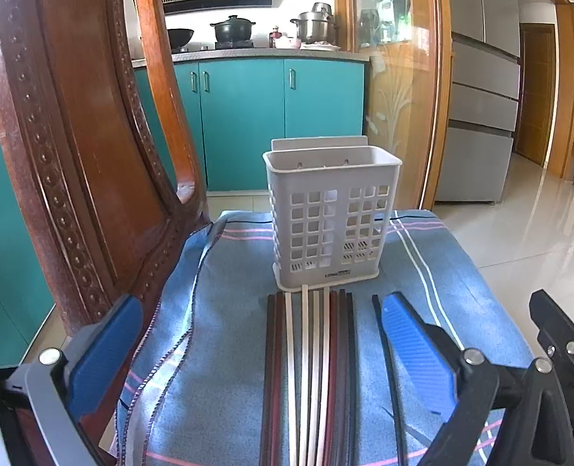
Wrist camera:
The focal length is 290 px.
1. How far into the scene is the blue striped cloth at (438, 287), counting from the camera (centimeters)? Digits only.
34.8
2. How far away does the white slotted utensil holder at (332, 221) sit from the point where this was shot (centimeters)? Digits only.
32.6
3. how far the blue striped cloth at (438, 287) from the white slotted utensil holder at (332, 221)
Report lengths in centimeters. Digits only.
17.8
